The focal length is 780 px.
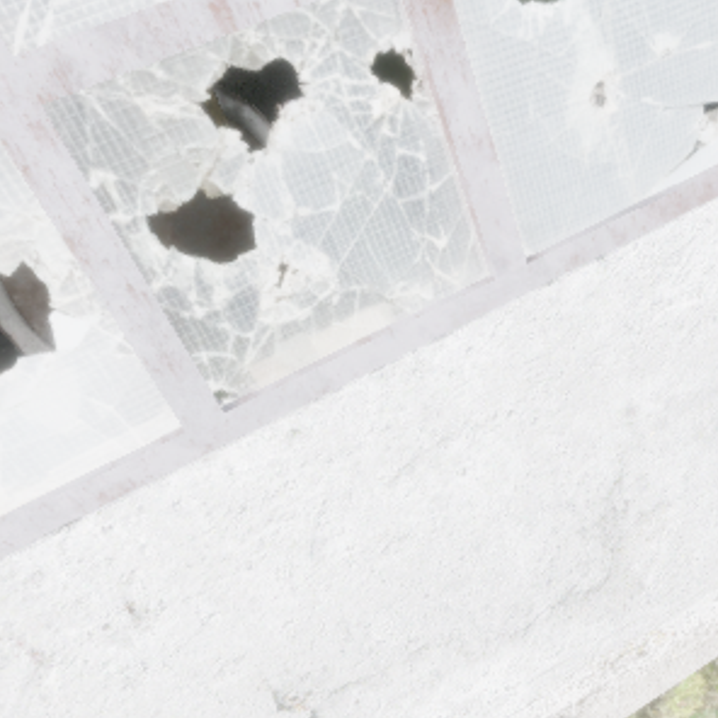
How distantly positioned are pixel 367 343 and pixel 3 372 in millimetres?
13041

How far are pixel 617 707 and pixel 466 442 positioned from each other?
2.11m

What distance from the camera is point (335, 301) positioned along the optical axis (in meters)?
11.7

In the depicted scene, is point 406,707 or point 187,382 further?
point 406,707

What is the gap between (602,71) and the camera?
1028cm

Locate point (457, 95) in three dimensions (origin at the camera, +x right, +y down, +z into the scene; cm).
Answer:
(36, -89, 281)

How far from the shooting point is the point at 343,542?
10.4ft

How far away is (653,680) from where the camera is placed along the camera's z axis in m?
4.09

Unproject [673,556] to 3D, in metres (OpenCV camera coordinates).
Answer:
(1.67, 1.05, 3.81)

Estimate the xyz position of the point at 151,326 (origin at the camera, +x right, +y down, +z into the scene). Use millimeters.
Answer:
(-652, -82, 2758)

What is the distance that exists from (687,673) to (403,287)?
6650 millimetres

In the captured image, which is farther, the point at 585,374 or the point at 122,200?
the point at 122,200

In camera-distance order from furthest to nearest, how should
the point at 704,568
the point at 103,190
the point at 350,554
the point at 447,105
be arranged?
the point at 103,190 → the point at 704,568 → the point at 350,554 → the point at 447,105

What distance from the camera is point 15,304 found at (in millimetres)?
8900

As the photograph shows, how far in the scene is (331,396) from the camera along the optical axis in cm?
297

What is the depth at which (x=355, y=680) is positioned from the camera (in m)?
3.42

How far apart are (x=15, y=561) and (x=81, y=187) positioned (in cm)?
127

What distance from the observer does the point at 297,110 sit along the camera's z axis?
67.6ft

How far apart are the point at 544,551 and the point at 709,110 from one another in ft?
37.9

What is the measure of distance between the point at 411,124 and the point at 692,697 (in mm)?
11938

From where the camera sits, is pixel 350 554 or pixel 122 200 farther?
pixel 122 200

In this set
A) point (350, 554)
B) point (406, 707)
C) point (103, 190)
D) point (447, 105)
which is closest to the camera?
point (447, 105)

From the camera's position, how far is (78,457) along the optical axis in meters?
10.2
